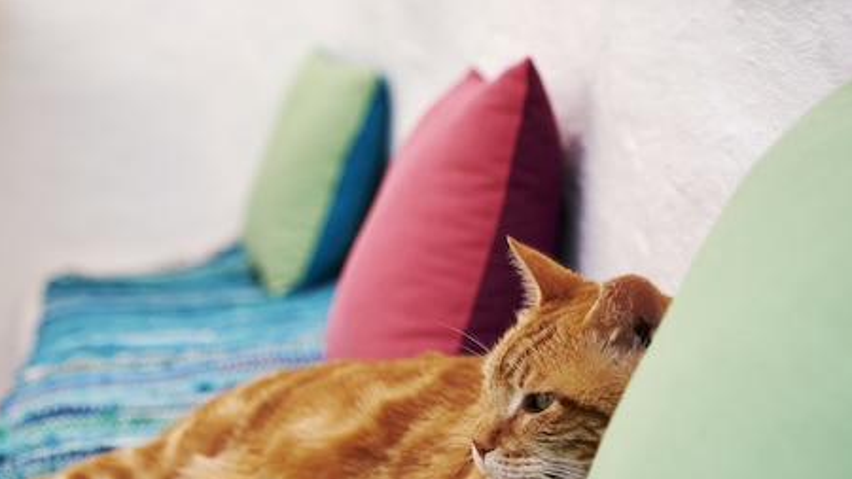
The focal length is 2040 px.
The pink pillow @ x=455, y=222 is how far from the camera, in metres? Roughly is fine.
About 1.9 m.
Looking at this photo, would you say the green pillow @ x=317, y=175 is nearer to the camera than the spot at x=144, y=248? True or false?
True.
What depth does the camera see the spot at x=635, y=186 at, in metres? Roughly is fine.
About 1.8 m.
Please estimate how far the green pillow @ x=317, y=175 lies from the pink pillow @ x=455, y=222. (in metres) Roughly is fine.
About 0.8 m.
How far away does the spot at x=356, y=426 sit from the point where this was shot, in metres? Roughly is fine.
About 1.8 m.
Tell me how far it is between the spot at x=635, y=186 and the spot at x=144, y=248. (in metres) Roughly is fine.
About 1.7 m.
